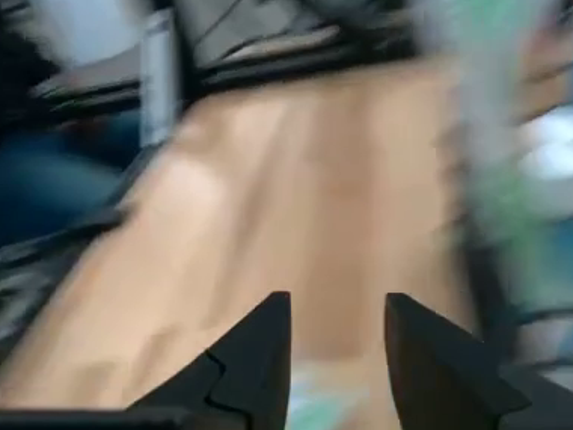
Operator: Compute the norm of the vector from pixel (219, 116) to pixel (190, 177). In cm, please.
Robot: approx. 12.4 cm
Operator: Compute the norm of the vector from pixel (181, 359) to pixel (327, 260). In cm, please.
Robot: approx. 11.0 cm
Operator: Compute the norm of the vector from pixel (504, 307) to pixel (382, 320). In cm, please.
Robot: approx. 6.5 cm
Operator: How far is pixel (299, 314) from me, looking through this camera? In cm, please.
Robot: approx. 28.8 cm
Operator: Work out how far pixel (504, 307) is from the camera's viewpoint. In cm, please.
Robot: approx. 23.5 cm
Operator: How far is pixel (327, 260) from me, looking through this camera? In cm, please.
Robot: approx. 32.1 cm
